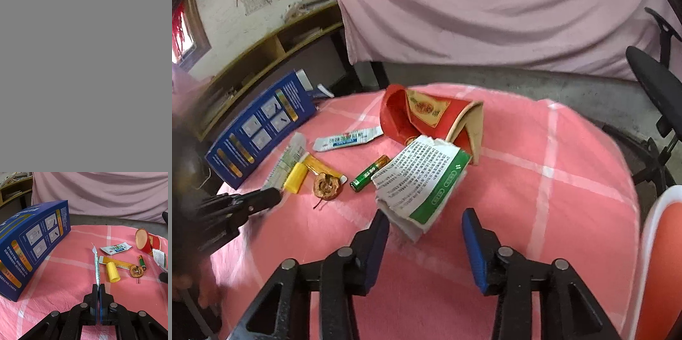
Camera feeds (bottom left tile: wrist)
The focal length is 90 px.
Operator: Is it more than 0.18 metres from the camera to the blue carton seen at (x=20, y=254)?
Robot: no
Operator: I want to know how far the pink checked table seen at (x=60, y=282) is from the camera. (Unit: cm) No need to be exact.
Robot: 12 centimetres, roughly.
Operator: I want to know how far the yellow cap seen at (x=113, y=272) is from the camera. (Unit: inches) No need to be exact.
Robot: The camera is 5 inches from the yellow cap seen at (x=113, y=272).
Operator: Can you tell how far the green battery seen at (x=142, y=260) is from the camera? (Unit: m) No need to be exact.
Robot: Roughly 0.16 metres from the viewpoint.
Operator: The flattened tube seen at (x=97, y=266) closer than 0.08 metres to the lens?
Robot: no
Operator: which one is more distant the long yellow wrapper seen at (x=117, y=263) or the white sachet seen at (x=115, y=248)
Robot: The white sachet, by depth.
